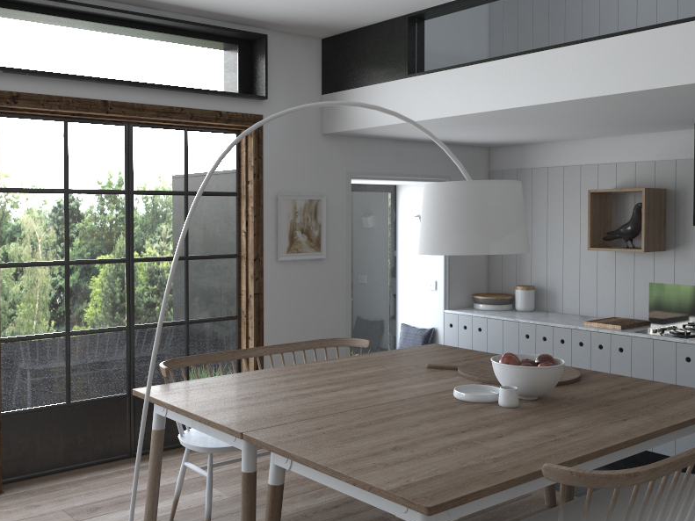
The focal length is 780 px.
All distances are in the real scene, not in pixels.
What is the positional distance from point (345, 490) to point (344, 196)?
3537 millimetres

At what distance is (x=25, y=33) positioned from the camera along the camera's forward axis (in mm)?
4373

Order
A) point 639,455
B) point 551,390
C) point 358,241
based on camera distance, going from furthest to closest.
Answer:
point 358,241, point 639,455, point 551,390

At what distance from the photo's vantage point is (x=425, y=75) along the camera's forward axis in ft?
16.0

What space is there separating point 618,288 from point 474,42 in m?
2.43

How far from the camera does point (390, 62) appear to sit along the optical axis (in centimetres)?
511

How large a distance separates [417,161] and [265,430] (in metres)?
3.83

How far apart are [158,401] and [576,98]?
2.58 m

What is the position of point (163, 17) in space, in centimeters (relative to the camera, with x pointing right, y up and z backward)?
(-115, 152, -474)

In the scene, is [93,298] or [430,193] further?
[93,298]

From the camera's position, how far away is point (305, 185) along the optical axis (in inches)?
221

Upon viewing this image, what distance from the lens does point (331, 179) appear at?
5.76 m

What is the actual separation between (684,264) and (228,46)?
11.7ft

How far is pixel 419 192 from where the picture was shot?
22.3 ft

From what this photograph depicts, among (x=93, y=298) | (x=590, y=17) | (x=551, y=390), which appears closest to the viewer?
(x=551, y=390)

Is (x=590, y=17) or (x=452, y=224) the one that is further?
(x=590, y=17)

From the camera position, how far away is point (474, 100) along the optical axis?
15.1ft

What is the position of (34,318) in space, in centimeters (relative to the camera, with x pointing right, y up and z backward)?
(-185, -34, -452)

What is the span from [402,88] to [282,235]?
1.32 meters

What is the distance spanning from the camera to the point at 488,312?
648cm

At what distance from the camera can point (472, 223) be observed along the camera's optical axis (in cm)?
301

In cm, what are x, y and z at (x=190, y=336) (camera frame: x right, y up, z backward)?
(-106, -51, -520)

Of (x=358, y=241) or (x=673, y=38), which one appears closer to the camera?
(x=673, y=38)
